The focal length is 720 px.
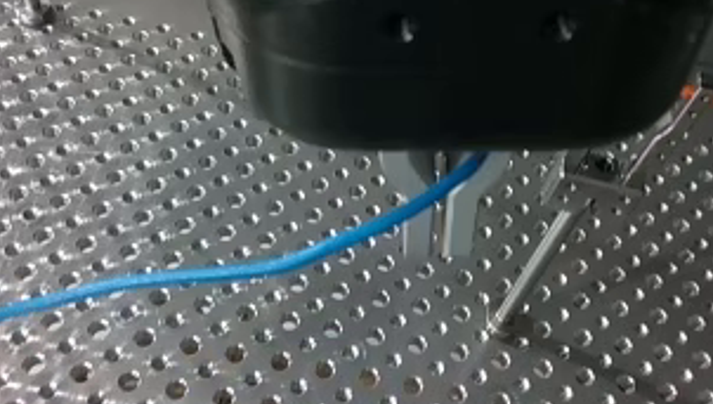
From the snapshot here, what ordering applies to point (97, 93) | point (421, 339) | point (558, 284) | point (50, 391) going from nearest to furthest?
1. point (50, 391)
2. point (421, 339)
3. point (558, 284)
4. point (97, 93)

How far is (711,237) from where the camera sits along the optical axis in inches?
15.40

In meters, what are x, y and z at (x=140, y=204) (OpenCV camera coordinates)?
(-0.106, 0.001, 0.357)

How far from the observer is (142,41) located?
42.2cm

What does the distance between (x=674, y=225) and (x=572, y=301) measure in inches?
3.35

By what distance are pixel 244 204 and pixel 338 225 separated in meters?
0.049

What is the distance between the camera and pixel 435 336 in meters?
0.336

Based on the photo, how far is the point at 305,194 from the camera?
0.373 metres

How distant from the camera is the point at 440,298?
34.8 centimetres

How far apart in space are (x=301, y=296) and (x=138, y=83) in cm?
15.9

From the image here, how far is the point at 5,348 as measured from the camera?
1.012ft

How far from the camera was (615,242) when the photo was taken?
38.4 centimetres

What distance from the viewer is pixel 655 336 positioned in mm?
351

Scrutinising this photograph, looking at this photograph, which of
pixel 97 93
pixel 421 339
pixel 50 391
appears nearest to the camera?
pixel 50 391

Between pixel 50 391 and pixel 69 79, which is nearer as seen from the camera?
pixel 50 391

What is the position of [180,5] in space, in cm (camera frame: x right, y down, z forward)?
(-10.8, -12.0, 44.3)

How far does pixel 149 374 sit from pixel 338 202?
0.412 ft

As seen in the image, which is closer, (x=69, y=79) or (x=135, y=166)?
(x=135, y=166)

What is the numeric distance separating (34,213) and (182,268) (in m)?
0.078

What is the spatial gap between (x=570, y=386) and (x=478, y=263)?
0.241 ft

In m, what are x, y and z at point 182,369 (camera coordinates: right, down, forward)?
(-0.074, 0.072, 0.312)

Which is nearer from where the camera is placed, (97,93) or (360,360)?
(360,360)

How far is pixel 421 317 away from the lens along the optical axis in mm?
341
